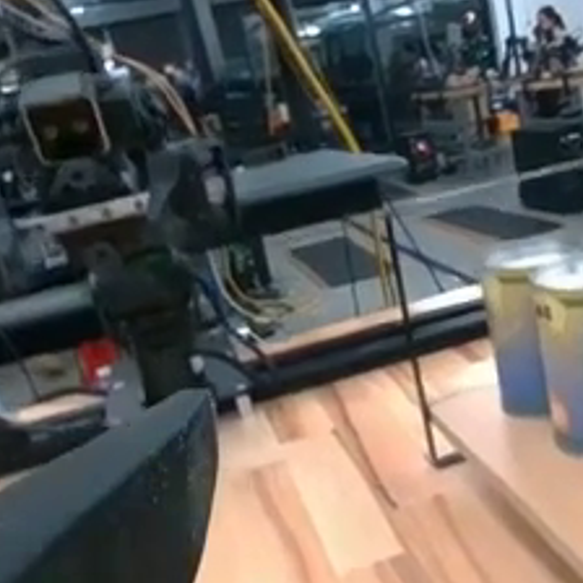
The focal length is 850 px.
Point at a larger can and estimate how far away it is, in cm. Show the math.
Pixel: (516, 258)
Edges: (505, 408), (532, 241)
Size in pixels = √((532 - 505)² + (408 - 241)²) = 169 px
Physical size ≈ 10.5 cm
Depth = focal length × physical size / size in pixels = 850 × 10.5 / 169 = 52.8 cm
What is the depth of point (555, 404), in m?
0.462
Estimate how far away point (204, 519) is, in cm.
10.1
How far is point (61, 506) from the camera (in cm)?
7.2
